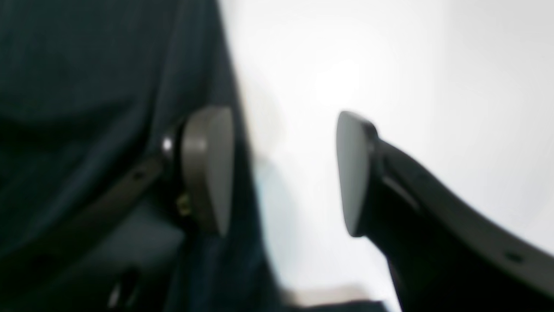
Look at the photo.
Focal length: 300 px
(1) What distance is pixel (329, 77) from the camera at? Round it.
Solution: 14 cm
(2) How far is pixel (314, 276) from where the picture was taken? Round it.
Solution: 13 cm
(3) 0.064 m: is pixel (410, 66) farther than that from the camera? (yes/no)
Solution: yes
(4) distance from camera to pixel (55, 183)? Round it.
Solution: 11 cm
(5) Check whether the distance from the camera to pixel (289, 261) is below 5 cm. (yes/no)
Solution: no
